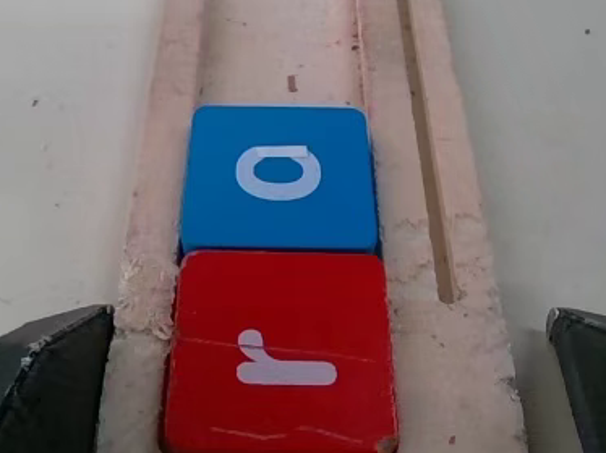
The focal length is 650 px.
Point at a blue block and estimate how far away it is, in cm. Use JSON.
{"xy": [279, 177], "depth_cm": 10.7}
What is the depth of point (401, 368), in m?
0.094
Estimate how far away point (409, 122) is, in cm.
11.9
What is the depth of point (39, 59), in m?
0.130
